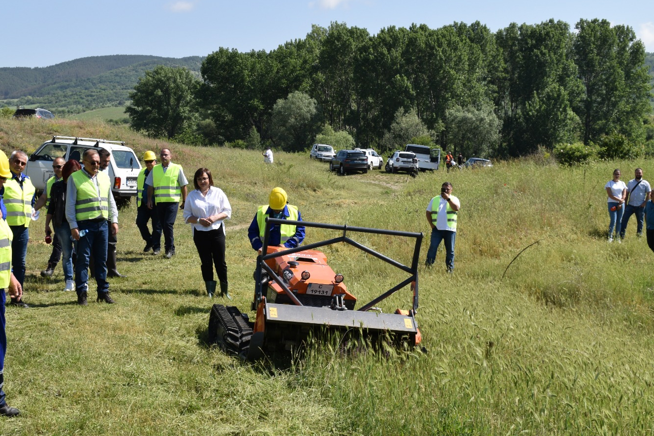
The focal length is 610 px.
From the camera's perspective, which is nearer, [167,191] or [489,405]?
[489,405]

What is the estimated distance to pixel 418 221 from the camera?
13.8 metres

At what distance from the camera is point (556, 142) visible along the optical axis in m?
62.6

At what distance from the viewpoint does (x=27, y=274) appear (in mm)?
9080

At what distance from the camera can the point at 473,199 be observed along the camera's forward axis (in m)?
15.9

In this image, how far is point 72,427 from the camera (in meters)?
4.00

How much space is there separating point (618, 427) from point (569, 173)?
15.9m

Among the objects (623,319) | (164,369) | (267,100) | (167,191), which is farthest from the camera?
(267,100)

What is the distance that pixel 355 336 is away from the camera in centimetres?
515

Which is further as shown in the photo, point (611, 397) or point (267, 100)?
point (267, 100)

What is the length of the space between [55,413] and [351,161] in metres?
31.9

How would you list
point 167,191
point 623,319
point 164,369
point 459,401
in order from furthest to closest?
point 167,191
point 623,319
point 164,369
point 459,401

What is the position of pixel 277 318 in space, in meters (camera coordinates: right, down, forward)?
(-0.41, 0.82, 4.96)

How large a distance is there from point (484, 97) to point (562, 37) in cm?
1087

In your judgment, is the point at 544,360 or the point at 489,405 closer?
the point at 489,405

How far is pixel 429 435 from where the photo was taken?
404 centimetres

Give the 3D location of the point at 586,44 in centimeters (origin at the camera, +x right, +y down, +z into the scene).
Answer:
(2862, -1911, 6803)

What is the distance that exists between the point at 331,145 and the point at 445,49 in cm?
1875

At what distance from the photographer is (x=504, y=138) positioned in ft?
224

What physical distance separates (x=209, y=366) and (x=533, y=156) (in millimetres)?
21861

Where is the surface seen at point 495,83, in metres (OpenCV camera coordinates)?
(19.41, -15.43, 70.76)

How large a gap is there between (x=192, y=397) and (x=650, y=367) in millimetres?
4043

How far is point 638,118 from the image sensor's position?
68.5m
